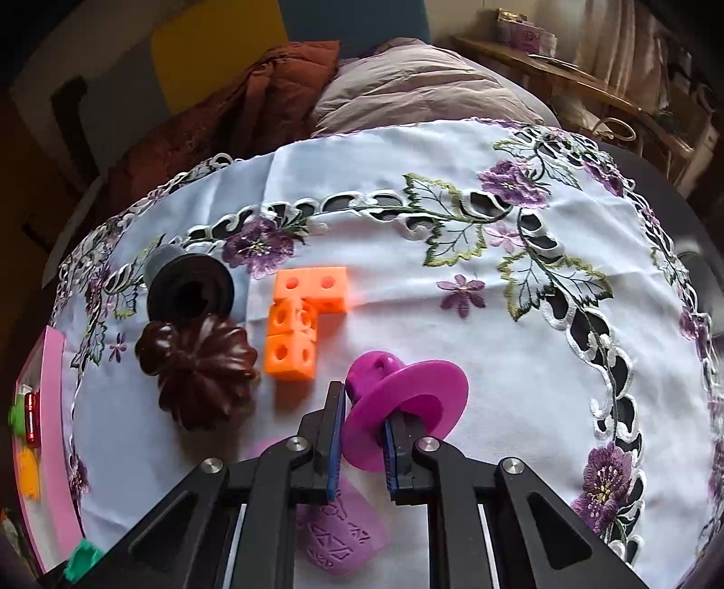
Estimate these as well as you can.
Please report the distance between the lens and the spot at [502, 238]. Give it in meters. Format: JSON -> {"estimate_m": 0.160}
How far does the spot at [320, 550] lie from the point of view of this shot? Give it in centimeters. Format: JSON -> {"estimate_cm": 8.0}
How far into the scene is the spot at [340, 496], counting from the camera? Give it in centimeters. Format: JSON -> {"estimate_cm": 9.5}
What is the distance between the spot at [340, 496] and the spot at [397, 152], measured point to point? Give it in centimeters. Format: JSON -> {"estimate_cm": 24.8}
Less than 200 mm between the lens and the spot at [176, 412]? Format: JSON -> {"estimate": true}
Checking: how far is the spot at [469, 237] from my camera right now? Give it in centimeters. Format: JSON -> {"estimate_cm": 16.3}
